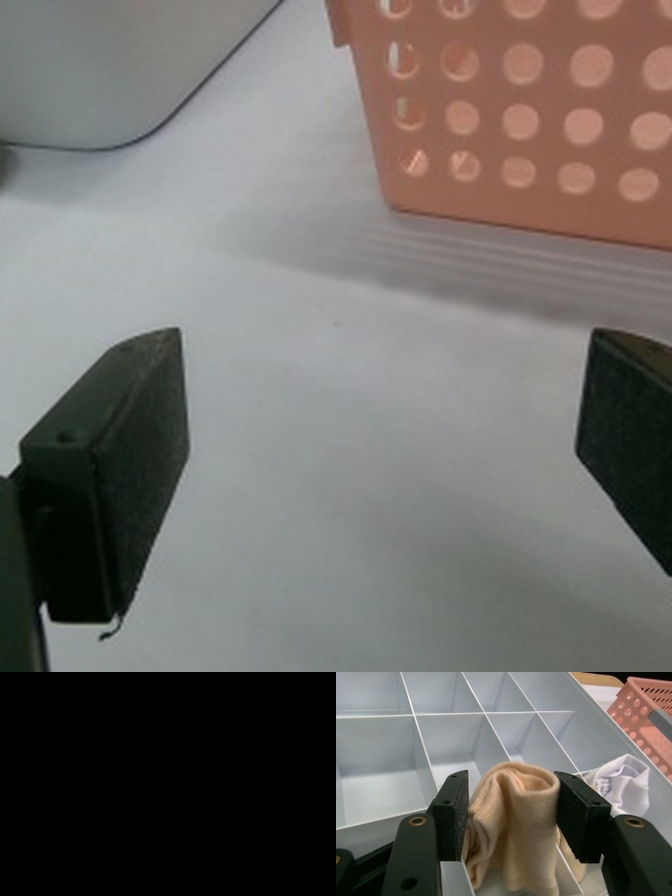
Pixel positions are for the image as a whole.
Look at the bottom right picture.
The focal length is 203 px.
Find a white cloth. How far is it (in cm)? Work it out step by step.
Location: (621, 784)
Edge pixels: (608, 763), (646, 811)
Apparent size = √((646 - 608)² + (811 - 763)²) = 61 px
Physical size ≈ 5.4 cm
Depth = focal length × physical size / apparent size = 203 × 5.4 / 61 = 18.0 cm
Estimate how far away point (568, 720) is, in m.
0.248
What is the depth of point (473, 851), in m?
0.106
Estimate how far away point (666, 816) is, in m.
0.172
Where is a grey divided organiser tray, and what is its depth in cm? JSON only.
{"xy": [363, 742], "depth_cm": 15.8}
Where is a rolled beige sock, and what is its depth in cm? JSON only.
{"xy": [517, 826], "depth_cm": 9.9}
